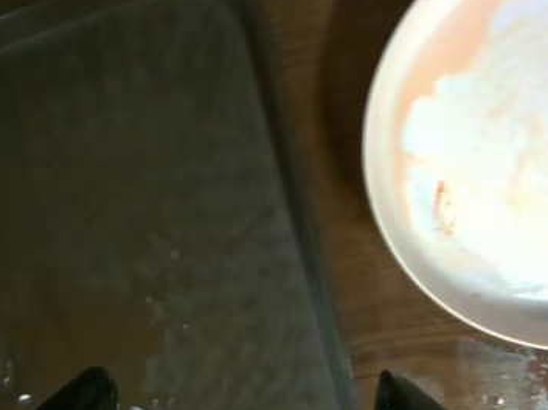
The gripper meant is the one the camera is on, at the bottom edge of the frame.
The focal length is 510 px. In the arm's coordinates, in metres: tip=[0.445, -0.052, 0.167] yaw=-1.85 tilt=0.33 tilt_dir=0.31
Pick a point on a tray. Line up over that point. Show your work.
Tray: pixel (30, 219)
Where the gripper would land: (305, 226)
Gap right in the picture ≈ -0.163 m
Gap up in the picture ≈ -0.003 m
Picture right, in the arm's axes = (cos(yaw), sin(yaw)) = (cos(-1.85), sin(-1.85)) = (-0.276, -0.961)
Picture up, in the arm's axes = (-sin(yaw), cos(yaw)) = (0.961, -0.276)
Move = gap right * picture right + gap up * picture up = -0.163 * (-0.276, -0.961) + (-0.003) * (0.961, -0.276) = (0.042, 0.157) m
Goal = tip + move = (0.445, -0.052) + (0.042, 0.157) = (0.487, 0.105) m
Length of the move = sqrt(0.042^2 + 0.157^2) = 0.163 m
Lined up before moving (within 0.02 m)? 0.163 >= 0.02, so no
